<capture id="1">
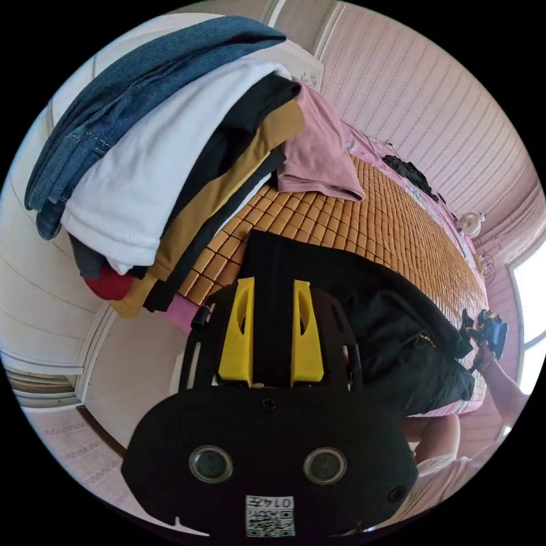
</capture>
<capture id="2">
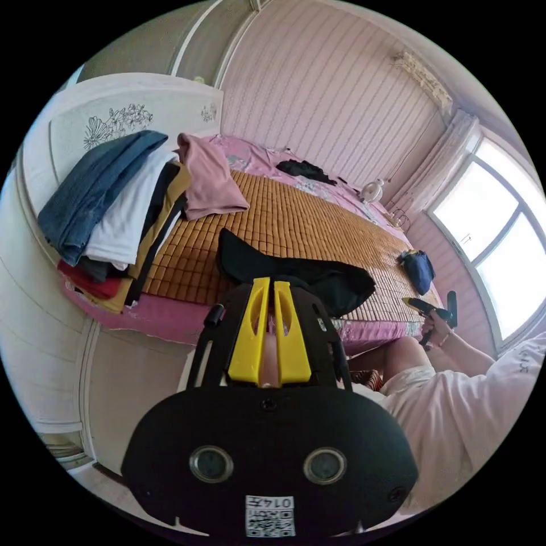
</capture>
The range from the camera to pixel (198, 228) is 18.7 inches.
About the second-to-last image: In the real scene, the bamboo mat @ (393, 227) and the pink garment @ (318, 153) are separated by 12.0 inches, point to point.
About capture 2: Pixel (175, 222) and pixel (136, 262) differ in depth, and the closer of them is pixel (136, 262).
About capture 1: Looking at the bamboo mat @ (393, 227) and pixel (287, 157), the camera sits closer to pixel (287, 157).
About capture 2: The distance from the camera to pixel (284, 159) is 54.2 inches.
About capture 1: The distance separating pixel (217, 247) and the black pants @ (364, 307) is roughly 10.2 inches.
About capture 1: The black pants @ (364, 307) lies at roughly 9.5 inches from the camera.
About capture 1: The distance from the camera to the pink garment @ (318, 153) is 10.8 inches.
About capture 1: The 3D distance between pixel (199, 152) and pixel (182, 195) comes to 1.3 inches.
